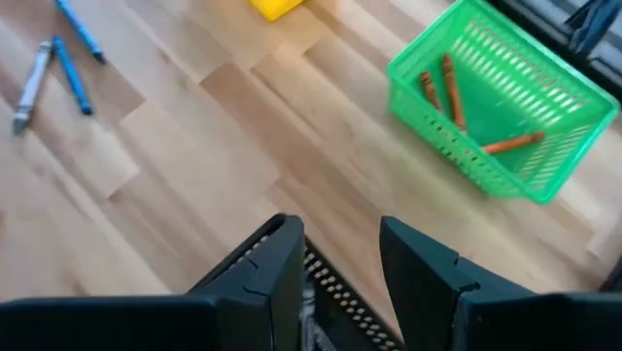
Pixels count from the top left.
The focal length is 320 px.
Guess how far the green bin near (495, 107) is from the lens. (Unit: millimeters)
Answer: ~299 millimeters
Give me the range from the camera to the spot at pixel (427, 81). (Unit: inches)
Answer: ~11.6 inches
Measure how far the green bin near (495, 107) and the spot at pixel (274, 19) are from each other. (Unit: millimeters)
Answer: ~232 millimeters
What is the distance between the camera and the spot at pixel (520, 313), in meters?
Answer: ~0.044 meters
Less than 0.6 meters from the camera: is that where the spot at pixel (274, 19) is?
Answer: yes
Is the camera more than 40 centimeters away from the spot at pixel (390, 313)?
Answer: no
